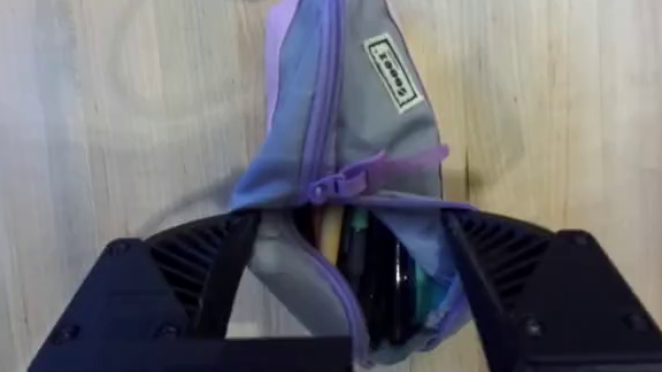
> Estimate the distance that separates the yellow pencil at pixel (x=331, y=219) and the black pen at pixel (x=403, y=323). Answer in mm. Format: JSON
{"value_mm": 60}
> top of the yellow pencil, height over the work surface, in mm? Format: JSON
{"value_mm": 83}
